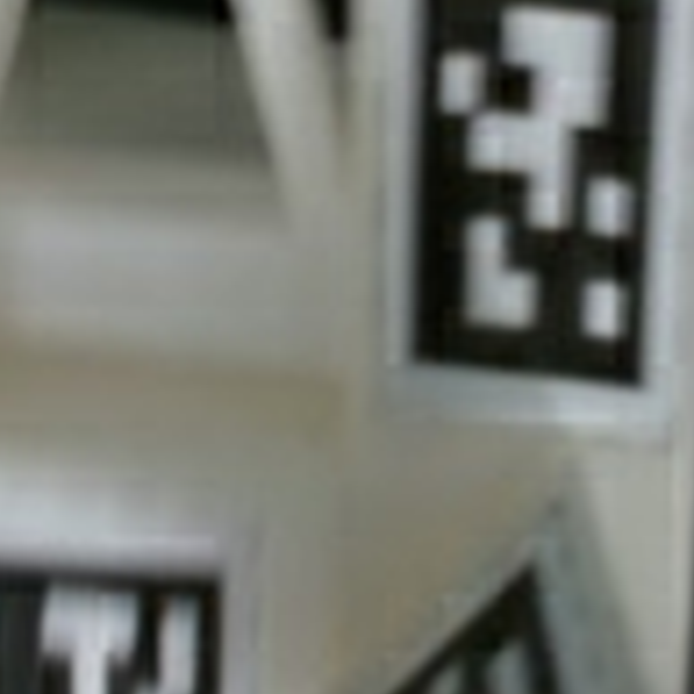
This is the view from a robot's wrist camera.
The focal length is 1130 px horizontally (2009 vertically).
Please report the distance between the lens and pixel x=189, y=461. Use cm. Around 9.8 cm.
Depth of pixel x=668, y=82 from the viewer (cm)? Around 8.9 cm.
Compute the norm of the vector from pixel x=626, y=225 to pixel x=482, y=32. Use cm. Around 1.5 cm.
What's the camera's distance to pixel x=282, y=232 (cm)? Around 9.8 cm.
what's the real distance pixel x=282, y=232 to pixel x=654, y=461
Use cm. Around 3.4 cm.
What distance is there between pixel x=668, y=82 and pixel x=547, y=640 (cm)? Around 2.8 cm.
